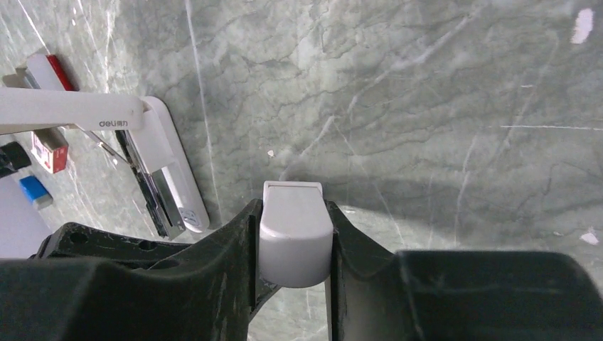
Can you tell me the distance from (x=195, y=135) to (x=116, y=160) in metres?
0.139

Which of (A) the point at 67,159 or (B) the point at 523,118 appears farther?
(A) the point at 67,159

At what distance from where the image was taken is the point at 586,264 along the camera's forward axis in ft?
0.349

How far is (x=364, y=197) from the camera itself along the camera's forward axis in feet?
0.480

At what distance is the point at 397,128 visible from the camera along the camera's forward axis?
0.121 m

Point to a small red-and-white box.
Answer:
[48,150]

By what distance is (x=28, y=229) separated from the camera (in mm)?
630

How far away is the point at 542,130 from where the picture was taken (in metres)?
0.095

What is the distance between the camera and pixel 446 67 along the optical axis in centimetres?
10.2

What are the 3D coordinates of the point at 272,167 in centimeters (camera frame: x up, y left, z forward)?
(0.1, 1.9, 17.2)

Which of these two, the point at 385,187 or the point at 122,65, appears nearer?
the point at 385,187

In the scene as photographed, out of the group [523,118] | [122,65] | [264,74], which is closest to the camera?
[523,118]

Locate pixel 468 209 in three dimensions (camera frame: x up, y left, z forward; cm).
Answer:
(-1.6, -6.4, 12.1)

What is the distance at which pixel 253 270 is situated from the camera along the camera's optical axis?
0.129 metres

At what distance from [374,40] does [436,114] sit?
0.035 m

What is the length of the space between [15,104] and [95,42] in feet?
0.317

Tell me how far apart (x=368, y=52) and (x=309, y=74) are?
0.028 metres

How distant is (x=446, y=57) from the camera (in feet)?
0.330
